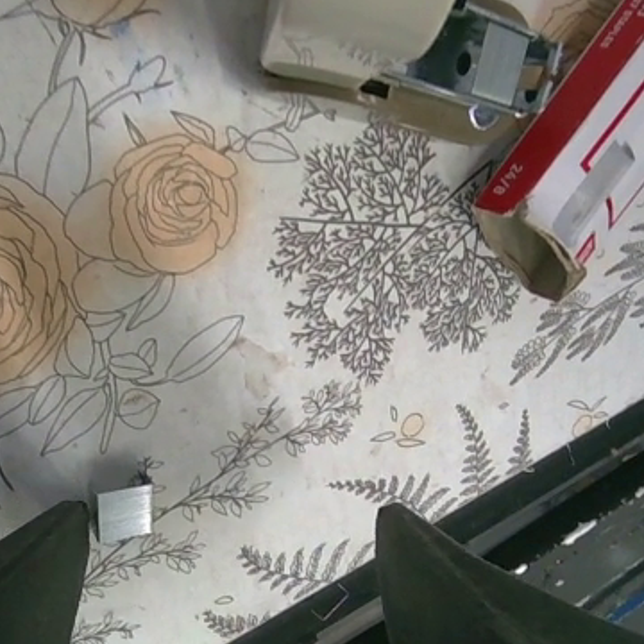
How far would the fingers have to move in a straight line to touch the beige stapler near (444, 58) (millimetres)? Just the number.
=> 97
